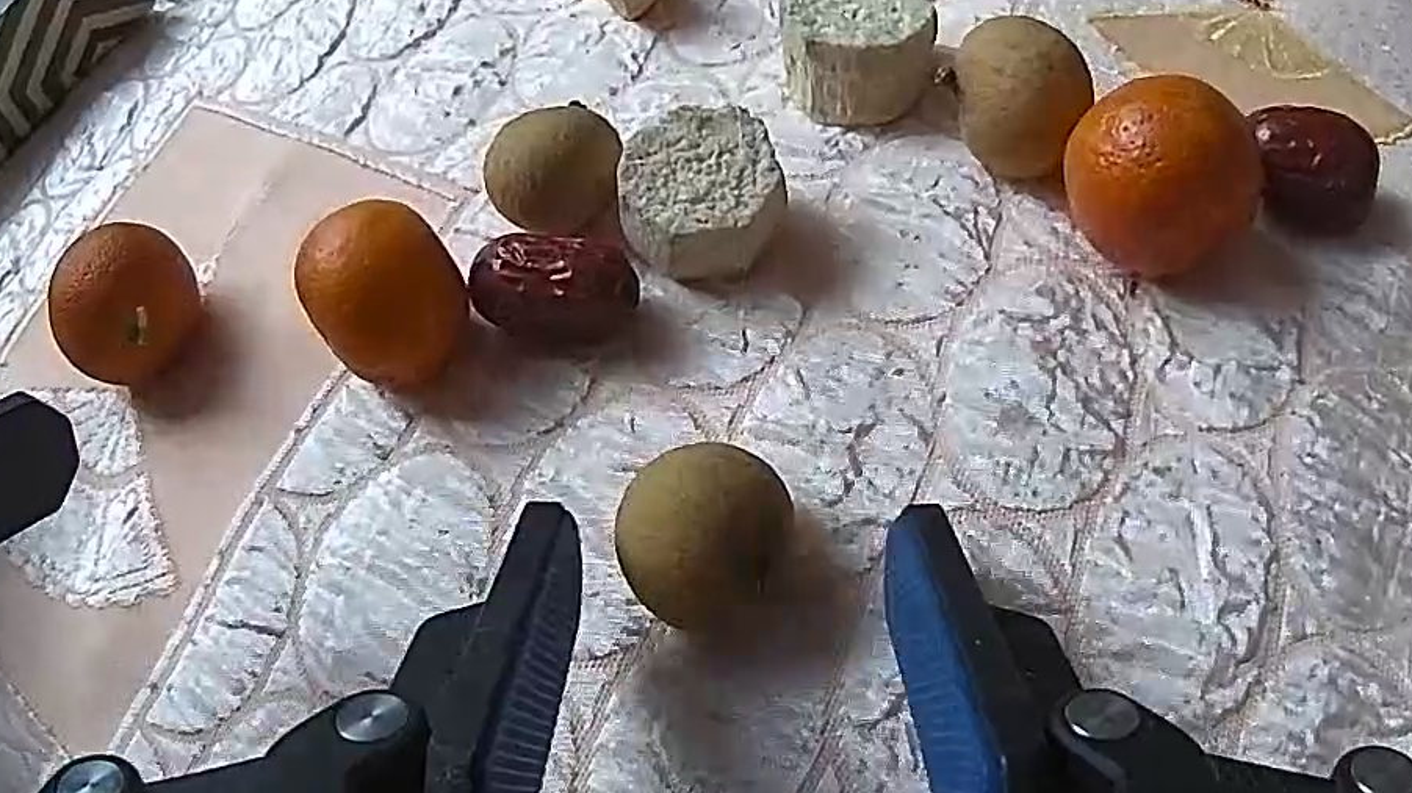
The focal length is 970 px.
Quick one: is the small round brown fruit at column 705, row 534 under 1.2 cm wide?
no
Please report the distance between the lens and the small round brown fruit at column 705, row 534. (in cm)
approx. 11.8 cm
